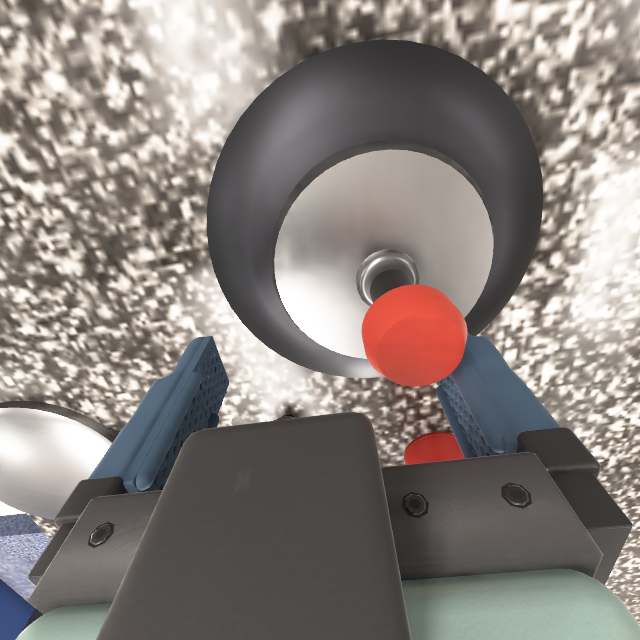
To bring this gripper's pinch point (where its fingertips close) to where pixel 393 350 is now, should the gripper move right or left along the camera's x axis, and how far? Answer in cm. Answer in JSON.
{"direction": "right", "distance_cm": 2.2}

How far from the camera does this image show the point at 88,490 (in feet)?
0.285

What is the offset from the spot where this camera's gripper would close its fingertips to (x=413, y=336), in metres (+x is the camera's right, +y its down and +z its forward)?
(0.027, -0.007, -0.059)

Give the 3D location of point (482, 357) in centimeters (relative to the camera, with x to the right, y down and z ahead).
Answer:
(5.2, 1.2, 10.9)

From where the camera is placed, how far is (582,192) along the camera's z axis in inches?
7.79

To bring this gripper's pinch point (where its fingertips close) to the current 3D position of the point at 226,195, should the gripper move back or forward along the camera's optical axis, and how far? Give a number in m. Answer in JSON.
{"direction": "forward", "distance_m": 0.020}

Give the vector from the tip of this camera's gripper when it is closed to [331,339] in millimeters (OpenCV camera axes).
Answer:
(6, -2, 25)

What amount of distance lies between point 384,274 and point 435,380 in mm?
49

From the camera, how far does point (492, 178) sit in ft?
0.558

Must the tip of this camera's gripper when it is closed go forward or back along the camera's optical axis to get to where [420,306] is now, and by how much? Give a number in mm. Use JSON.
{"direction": "back", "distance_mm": 61}

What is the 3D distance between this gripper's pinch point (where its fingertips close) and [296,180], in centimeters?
8.4

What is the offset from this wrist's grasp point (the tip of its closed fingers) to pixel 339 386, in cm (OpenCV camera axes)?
(1.5, 4.0, 10.9)

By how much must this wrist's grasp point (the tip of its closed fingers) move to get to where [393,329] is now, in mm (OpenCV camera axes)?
(21, -9, -60)

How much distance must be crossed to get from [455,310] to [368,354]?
0.029 m

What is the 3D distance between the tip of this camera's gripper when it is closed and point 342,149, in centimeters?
9.3

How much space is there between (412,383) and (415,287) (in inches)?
1.18

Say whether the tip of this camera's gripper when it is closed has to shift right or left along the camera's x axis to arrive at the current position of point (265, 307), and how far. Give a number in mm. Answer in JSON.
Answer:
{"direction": "left", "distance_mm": 33}

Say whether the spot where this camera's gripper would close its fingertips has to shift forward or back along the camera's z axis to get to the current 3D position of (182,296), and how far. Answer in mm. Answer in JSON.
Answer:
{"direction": "forward", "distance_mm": 72}

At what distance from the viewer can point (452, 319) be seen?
97 millimetres

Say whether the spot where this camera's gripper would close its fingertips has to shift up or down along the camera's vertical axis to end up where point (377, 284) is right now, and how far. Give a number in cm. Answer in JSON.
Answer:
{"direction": "up", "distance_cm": 2.6}
